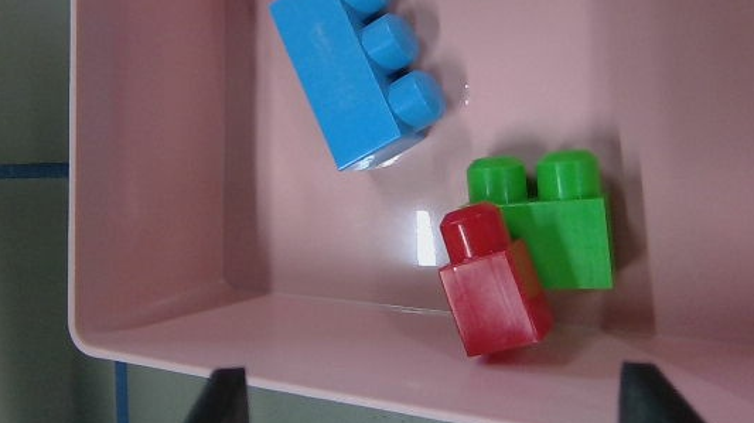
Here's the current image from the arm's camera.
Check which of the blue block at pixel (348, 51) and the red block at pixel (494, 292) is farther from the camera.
blue block
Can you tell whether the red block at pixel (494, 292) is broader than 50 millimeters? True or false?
false
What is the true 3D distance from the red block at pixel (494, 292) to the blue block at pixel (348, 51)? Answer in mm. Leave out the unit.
132
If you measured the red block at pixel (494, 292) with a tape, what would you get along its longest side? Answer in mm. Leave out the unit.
58
